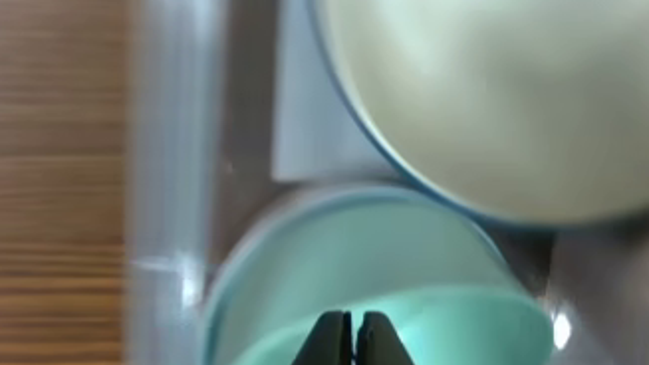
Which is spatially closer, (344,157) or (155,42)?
(155,42)

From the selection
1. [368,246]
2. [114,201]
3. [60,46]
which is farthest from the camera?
[114,201]

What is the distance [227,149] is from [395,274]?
10.3 cm

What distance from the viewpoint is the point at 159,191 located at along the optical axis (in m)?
0.273

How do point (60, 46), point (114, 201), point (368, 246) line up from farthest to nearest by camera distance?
point (114, 201) > point (60, 46) > point (368, 246)

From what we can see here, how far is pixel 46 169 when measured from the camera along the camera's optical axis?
0.862ft

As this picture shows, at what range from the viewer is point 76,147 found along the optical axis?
0.859 ft

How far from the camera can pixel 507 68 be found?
0.844 ft

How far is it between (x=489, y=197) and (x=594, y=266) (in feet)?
0.270

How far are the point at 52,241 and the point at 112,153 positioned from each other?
44mm

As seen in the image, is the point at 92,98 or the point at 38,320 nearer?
the point at 92,98

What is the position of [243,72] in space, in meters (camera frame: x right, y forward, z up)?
(-0.033, 0.263, 0.045)

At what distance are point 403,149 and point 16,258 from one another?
0.164 m

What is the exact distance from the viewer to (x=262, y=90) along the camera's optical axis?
26.7 cm

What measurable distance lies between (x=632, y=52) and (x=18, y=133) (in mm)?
249

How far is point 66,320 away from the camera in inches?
11.19

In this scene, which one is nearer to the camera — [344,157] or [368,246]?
[368,246]

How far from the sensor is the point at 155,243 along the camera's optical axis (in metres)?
0.280

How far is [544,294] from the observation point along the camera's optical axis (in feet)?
1.060

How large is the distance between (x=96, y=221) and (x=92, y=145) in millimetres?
32

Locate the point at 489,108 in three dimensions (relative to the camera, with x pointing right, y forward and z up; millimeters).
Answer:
(67, 256, 30)

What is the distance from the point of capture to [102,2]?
0.246 m

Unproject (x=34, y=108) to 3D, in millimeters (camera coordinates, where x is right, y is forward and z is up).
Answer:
(-112, 254, 29)
